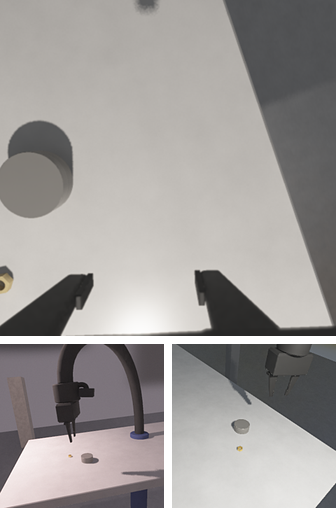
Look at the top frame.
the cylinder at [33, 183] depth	8.9 inches
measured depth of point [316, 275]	9.8 inches
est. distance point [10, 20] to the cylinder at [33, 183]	4.6 inches
